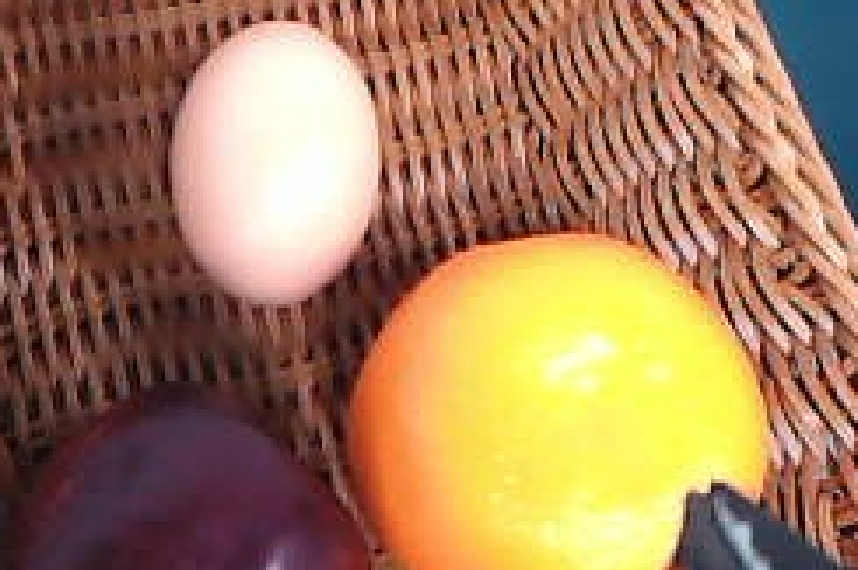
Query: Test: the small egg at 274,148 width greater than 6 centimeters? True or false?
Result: false
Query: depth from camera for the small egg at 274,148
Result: 31.5 centimeters
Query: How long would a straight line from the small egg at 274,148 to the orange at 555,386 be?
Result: 7.5 centimeters
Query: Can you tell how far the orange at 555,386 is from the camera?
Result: 28.0 centimeters
